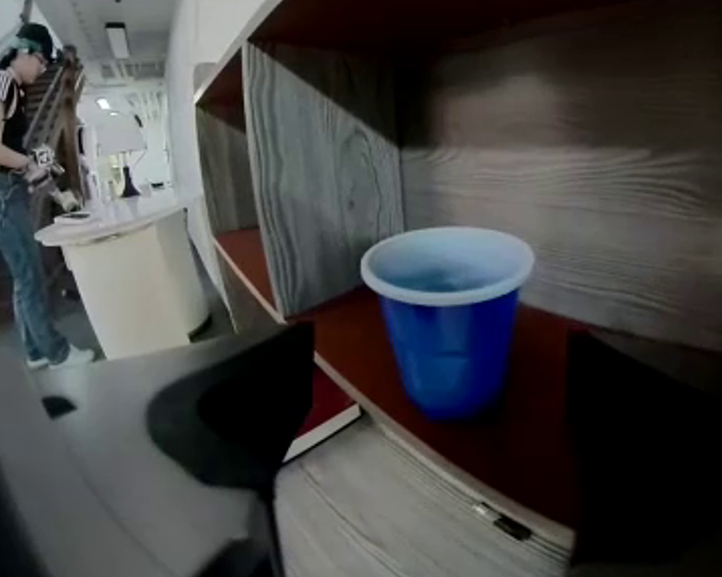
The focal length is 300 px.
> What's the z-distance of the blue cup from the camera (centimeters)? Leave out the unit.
11.2
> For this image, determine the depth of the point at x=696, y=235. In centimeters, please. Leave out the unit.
9.9
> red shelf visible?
yep
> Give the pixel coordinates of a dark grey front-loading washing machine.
not found
